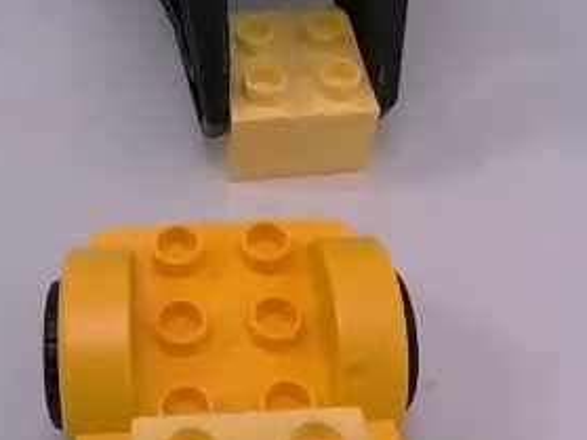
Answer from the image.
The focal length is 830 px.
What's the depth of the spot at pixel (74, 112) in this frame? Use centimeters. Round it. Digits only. 20
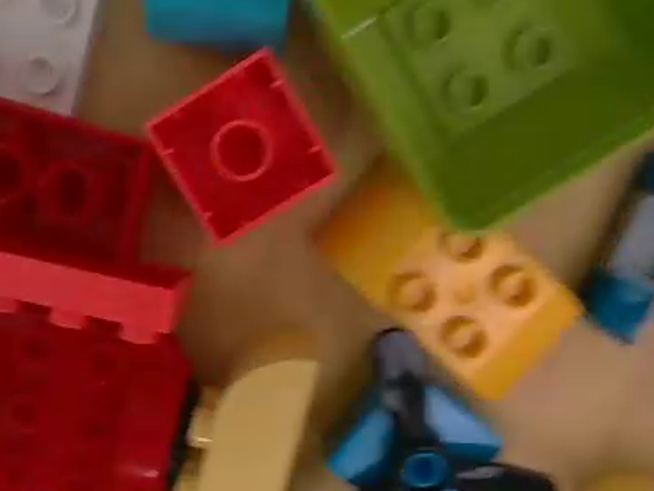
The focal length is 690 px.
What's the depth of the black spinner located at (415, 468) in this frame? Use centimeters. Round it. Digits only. 17
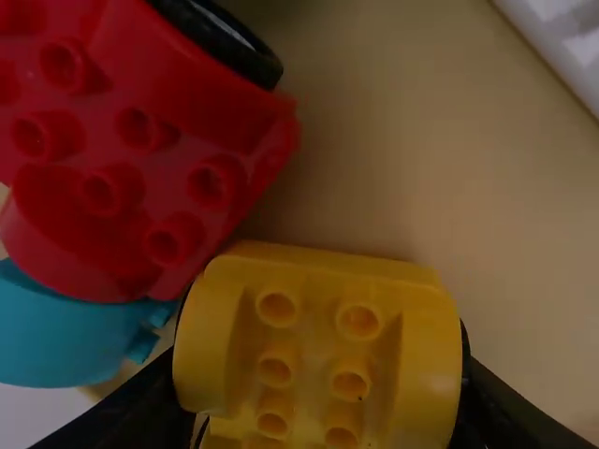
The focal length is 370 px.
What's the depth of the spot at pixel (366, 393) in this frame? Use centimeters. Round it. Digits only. 7
